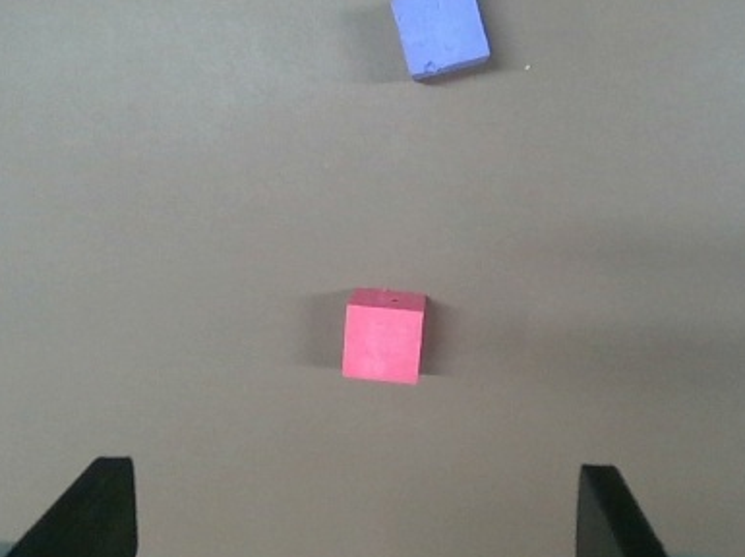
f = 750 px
Input: How far is the red cube at (384, 337) beyond where the jaws currently end, along the gripper axis? Tell me briefly.
Output: Still 415 mm.
Input: The purple cube at (440, 29) — how much sideways and how much up or down to line up? Tell me briefly.
Output: Needs 36 mm right and 169 mm up to point at the purple cube at (440, 29).
Input: How far must the jaws travel forward to reach the level of the purple cube at (440, 29)? Tell me briefly.
Output: About 403 mm along the axis.
Input: Hey, is the hand aimed at the red cube at (384, 337) to within about 30 mm? Yes or no?
Output: No.
